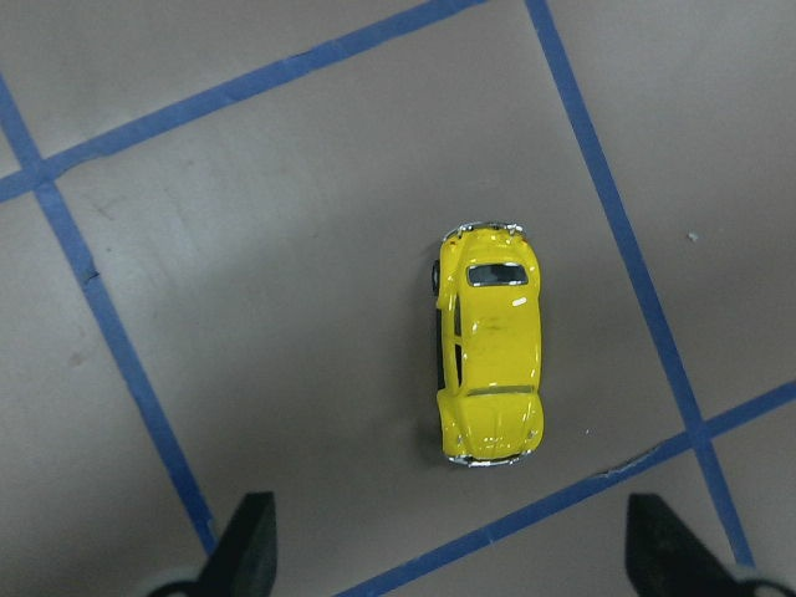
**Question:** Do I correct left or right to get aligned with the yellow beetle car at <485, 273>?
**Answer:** The yellow beetle car at <485, 273> is positioned to the gripper's right.

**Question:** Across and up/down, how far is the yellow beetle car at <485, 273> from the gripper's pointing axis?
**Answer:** The alignment correction needed for the yellow beetle car at <485, 273> in the gripper's frame is 2.3 cm to the right and 6.0 cm up.

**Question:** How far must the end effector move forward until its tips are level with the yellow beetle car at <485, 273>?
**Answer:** Counting only the direction the gripper points, the yellow beetle car at <485, 273> is ahead of the jaw tips by 8.7 cm.

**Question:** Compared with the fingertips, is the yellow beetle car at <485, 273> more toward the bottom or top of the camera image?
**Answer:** The yellow beetle car at <485, 273> is nearer the top of the camera image than the fingertips.

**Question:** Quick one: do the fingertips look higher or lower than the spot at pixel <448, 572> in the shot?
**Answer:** The fingertips are higher in the shot.

